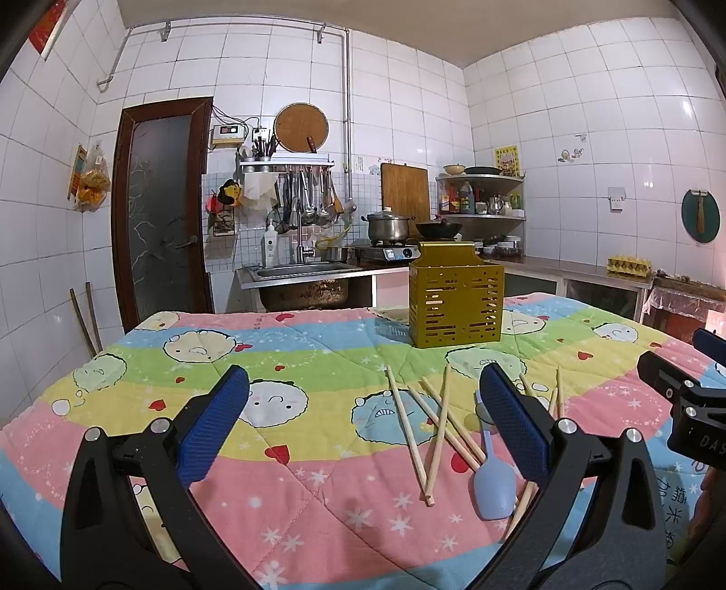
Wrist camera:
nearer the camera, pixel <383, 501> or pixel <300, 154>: pixel <383, 501>
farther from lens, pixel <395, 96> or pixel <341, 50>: pixel <395, 96>
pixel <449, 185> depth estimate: 2.14 m
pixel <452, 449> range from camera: 0.20 m
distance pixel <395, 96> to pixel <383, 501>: 2.40 m
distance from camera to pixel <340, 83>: 1.63 m
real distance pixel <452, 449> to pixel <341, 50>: 2.40 m
